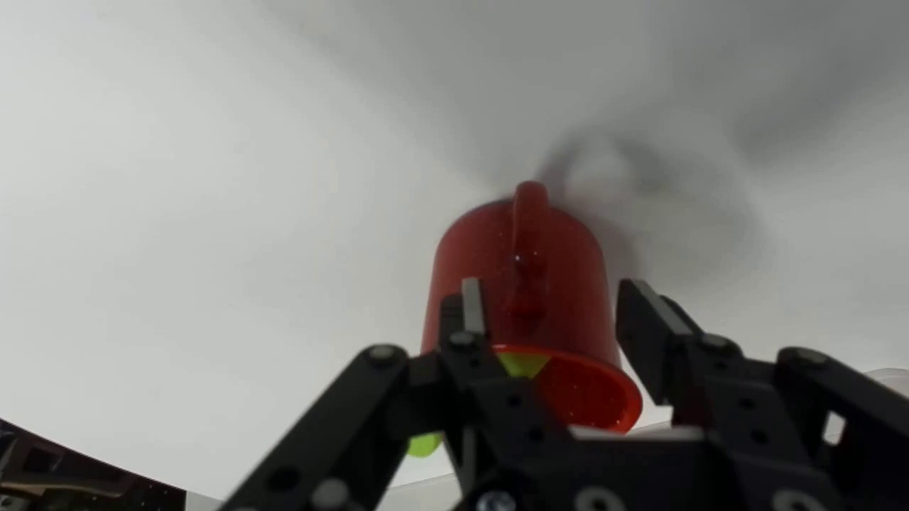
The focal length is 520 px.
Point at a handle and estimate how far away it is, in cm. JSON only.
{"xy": [525, 304], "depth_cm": 18.2}
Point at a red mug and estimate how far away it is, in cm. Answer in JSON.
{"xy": [515, 243], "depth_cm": 18.9}
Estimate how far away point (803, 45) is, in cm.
18.0
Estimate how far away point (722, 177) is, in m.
0.222
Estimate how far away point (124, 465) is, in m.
0.554
